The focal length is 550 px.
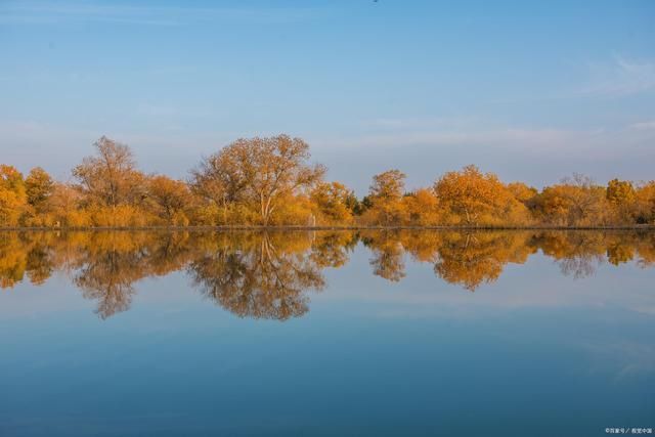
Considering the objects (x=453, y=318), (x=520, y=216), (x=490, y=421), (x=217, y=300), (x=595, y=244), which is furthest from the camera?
(x=520, y=216)

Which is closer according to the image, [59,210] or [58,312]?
[58,312]

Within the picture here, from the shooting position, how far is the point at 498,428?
3.87m

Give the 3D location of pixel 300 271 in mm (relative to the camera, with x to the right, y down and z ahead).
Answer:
(-633, 1241, 12883)

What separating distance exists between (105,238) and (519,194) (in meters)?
49.4

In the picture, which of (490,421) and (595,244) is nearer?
(490,421)

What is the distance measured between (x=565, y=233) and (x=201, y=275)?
83.7ft

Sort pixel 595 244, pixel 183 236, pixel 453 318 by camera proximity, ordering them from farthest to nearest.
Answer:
pixel 183 236 → pixel 595 244 → pixel 453 318

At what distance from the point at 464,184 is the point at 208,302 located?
35.4m

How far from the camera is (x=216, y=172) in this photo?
139 feet

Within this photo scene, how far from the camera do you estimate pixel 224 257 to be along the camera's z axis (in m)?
16.2

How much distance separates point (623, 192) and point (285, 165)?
119 ft

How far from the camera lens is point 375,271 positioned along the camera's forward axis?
1308 centimetres

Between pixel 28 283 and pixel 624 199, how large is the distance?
5413 cm

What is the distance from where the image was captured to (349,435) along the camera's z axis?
378 centimetres

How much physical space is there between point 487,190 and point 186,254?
29.0 metres

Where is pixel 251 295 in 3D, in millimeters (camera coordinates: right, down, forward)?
(-1294, 1303, 9375)

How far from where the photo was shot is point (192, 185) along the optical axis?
43188mm

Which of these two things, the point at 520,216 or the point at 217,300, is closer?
the point at 217,300

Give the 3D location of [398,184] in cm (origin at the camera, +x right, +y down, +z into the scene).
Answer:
(627, -298, 4872)

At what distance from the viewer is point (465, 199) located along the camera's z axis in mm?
41781

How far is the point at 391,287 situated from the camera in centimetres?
1058

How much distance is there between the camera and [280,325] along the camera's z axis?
7.12 metres
